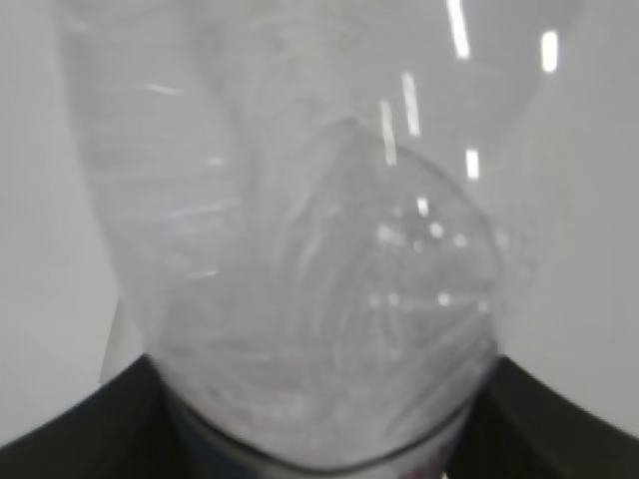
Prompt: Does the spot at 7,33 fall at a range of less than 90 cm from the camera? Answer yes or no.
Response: yes

